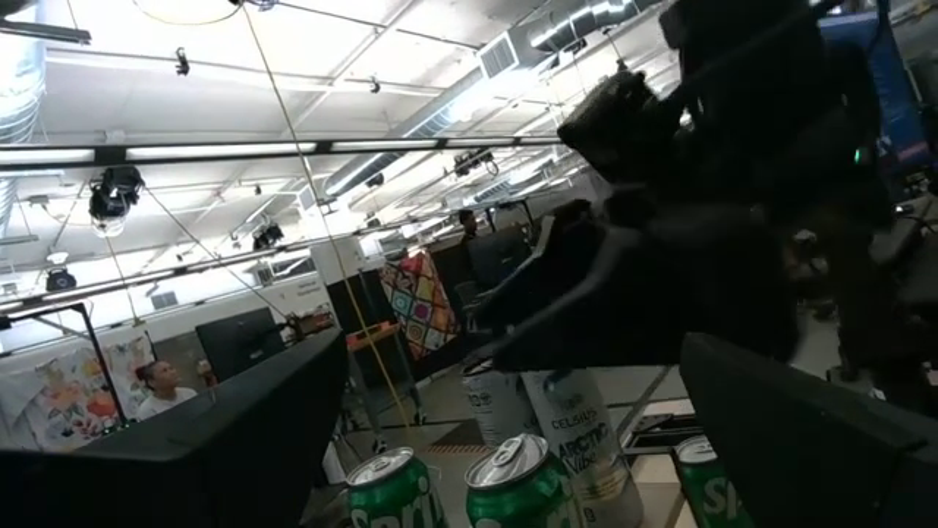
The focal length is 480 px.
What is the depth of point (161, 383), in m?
3.243
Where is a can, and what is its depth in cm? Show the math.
Pixel: (392, 492)
Endpoints: (349, 487), (434, 487)
Size in pixels = 434 - 349 = 85 px
True size ≈ 6.2 cm
Distance = focal length × true size / size in pixels = 480 × 6.2 / 85 = 35.0 cm
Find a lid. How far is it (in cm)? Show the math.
Pixel: (519, 456)
Endpoints: (471, 488), (543, 440)
Size in pixels = √((543 - 471)² + (488 - 440)²) = 87 px
True size ≈ 5.3 cm
Distance = focal length × true size / size in pixels = 480 × 5.3 / 87 = 29.2 cm
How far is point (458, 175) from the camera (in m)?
5.370
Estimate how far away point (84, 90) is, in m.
2.798
